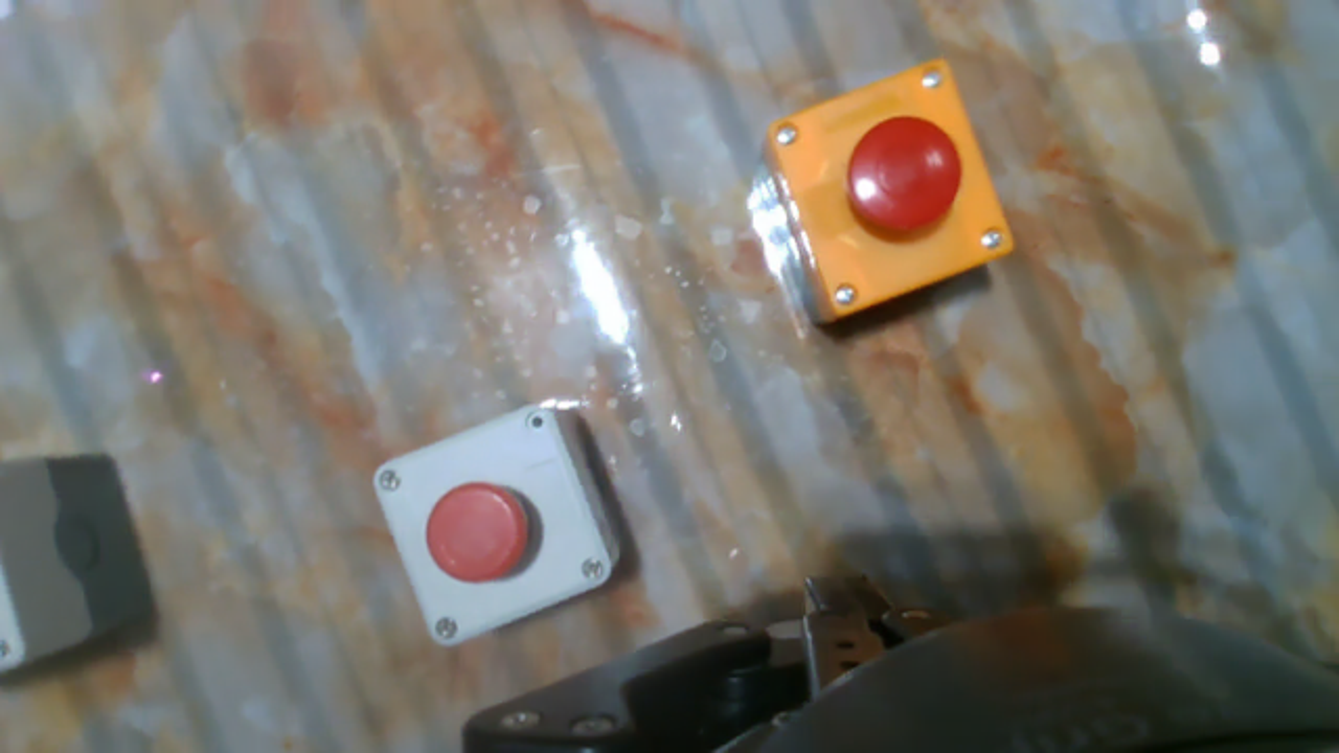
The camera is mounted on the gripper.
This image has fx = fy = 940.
What depth does the camera see the orange box located at (x=867, y=262) at (cm)? Round it.

From where the picture was taken, the orange box located at (x=867, y=262) is about 36 cm away.

I'm curious how wide the orange box located at (x=867, y=262) is. Measure in cm. Round it.

The physical width of the orange box located at (x=867, y=262) comes out to 7 cm.

